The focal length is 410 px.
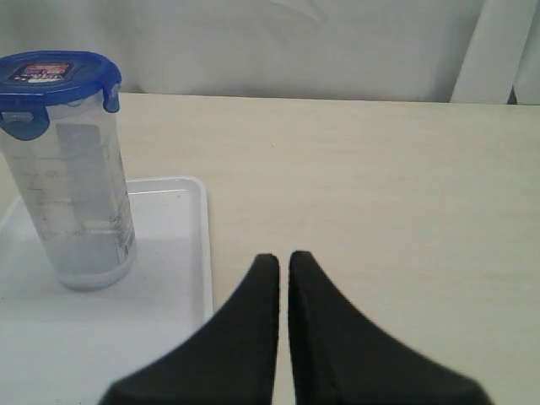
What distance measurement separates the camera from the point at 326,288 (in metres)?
0.092

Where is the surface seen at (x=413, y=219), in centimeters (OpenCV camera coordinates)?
(15.2, 3.5, 44.2)

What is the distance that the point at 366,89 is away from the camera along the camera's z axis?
2.290 ft

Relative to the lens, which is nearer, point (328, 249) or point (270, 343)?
point (270, 343)

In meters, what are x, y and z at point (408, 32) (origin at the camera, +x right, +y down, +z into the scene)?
(0.216, -0.238, 0.647)

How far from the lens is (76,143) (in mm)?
264

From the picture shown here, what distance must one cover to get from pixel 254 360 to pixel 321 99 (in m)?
0.662

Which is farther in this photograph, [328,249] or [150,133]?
[150,133]

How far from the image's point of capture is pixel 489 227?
17.18 inches

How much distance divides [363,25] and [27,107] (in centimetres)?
53.5

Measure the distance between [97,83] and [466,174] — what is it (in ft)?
1.441

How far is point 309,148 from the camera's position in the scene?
55.7 cm

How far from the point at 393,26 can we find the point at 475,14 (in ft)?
0.390

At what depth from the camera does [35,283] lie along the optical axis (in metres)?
0.355

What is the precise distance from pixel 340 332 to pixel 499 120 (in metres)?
0.679

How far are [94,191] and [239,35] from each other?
44.6cm

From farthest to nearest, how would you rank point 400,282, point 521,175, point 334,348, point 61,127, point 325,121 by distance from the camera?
point 325,121, point 521,175, point 400,282, point 61,127, point 334,348

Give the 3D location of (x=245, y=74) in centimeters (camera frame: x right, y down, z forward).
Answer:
(-3.8, -18.6, 69.2)

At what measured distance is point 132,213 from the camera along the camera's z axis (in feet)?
1.419

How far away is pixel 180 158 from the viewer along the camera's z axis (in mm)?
527

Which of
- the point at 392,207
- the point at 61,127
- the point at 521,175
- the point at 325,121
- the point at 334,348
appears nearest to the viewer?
the point at 334,348

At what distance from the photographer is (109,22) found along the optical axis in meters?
0.644

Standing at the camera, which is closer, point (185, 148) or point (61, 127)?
point (61, 127)
